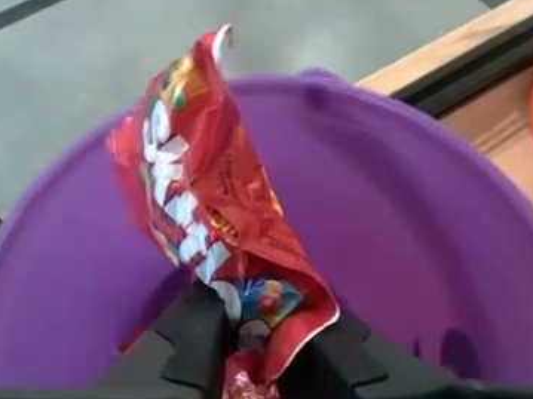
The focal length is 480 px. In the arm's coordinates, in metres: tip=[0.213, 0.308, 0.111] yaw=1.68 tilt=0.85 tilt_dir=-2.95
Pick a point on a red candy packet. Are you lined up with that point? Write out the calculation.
Red candy packet: at (202, 192)
Spot straight below the gripper: (252, 294)
Offset right in the picture ≈ -0.008 m
Offset up in the picture ≈ 0.011 m
Picture right, in the arm's axes = (cos(yaw), sin(yaw)) = (cos(1.68), sin(1.68)) = (-0.109, 0.994)
Picture up, in the arm's axes = (-sin(yaw), cos(yaw)) = (-0.994, -0.109)
Move = offset right * picture right + offset up * picture up = -0.008 * (-0.109, 0.994) + 0.011 * (-0.994, -0.109) = (-0.010, -0.009) m
Goal = tip + move = (0.213, 0.308) + (-0.010, -0.009) = (0.203, 0.299) m
Length of the move = sqrt((-0.010)^2 + (-0.009)^2) = 0.013 m
Lined up (within 0.02 m)? 0.013 < 0.02, so yes
